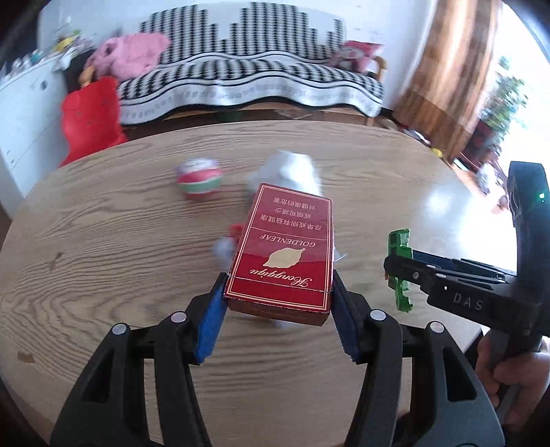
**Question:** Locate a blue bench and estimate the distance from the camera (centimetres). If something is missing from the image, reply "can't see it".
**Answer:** can't see it

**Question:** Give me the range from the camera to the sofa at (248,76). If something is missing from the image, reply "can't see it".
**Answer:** 76.9 centimetres

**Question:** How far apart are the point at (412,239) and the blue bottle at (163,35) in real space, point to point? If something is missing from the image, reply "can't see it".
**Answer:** can't see it

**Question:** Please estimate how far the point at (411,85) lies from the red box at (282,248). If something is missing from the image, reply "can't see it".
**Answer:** 243.1 centimetres

